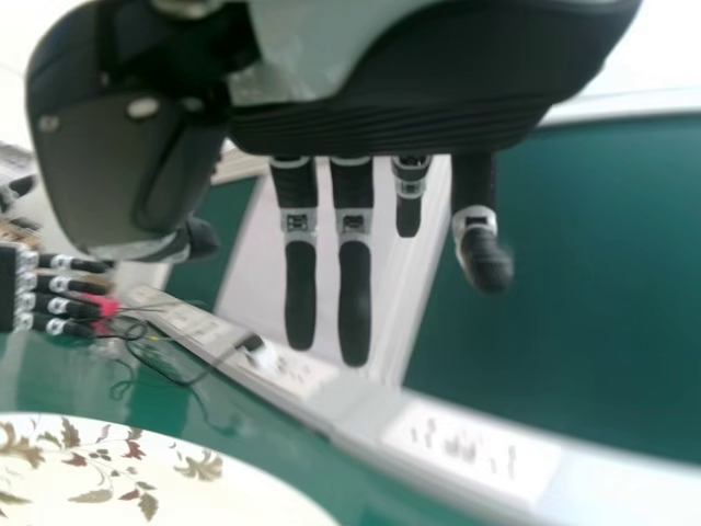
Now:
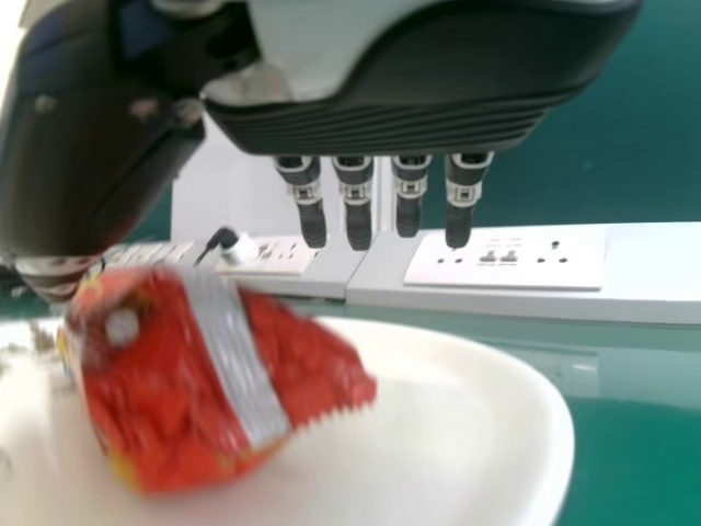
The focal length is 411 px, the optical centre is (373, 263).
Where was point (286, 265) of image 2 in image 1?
[295, 387]
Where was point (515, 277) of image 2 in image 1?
[466, 473]
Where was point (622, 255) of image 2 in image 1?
[567, 480]
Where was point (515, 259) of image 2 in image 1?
[474, 456]
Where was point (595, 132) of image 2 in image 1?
[588, 349]
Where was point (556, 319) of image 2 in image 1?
[488, 520]
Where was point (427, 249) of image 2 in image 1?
[407, 415]
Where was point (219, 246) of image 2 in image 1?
[244, 348]
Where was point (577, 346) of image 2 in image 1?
out of view
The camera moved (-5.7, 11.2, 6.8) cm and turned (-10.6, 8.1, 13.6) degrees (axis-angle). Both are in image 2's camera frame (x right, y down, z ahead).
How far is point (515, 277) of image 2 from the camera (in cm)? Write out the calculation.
Match in image 1: (466, 473)
Lens distortion: too large to triangulate
Depth by eye ~ 39.1 cm
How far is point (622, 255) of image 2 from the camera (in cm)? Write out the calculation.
Match in image 1: (567, 480)
Lens distortion: too large to triangulate
Depth by eye ~ 35.6 cm
